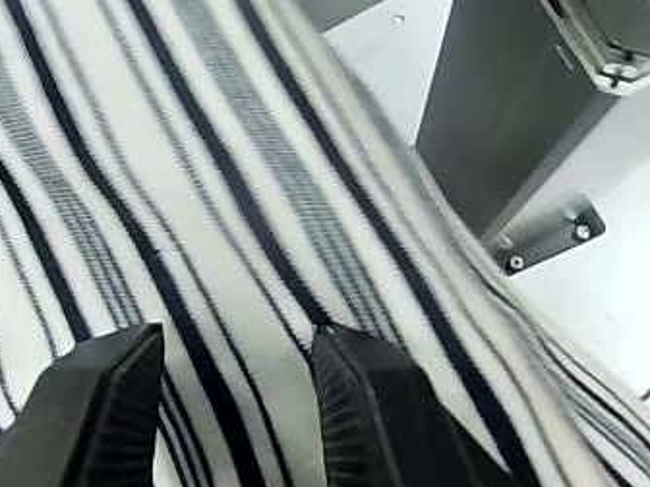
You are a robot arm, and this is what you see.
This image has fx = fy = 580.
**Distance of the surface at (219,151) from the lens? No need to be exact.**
12 centimetres.

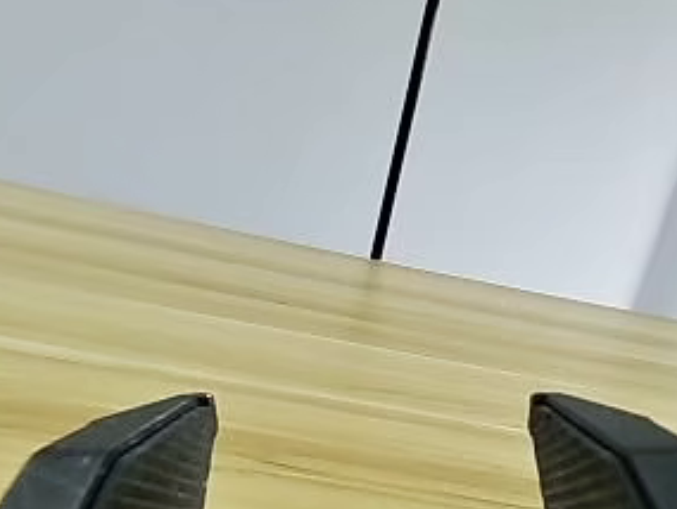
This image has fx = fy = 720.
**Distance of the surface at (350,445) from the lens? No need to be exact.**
37 centimetres.

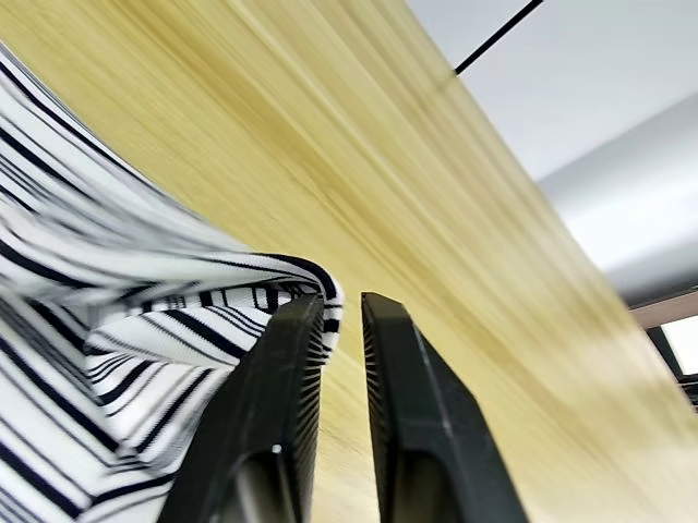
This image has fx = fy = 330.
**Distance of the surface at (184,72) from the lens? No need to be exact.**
21 centimetres.

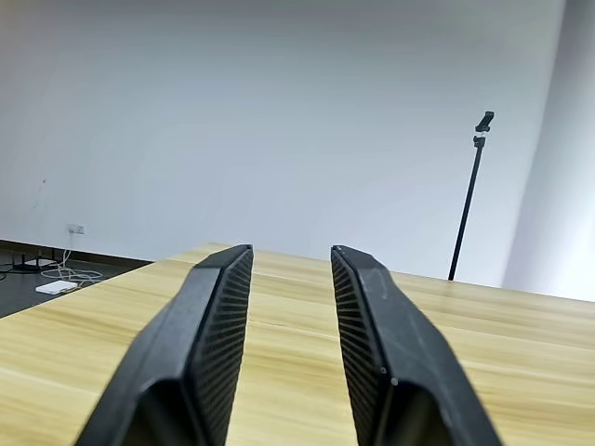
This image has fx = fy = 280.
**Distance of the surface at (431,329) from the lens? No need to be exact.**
6 centimetres.

